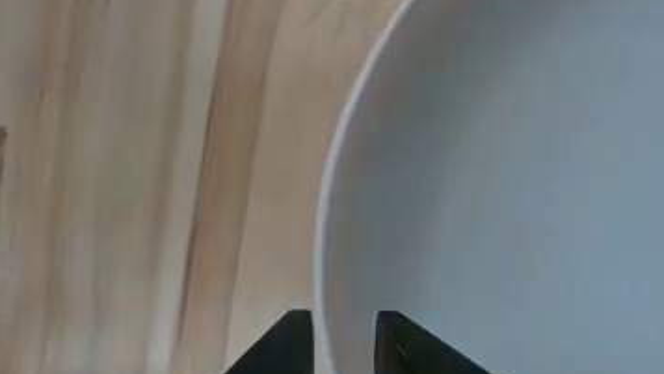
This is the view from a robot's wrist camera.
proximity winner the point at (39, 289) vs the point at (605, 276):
point at (39, 289)
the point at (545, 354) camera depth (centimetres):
16.8
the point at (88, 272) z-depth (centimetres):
14.2
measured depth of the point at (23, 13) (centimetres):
13.3
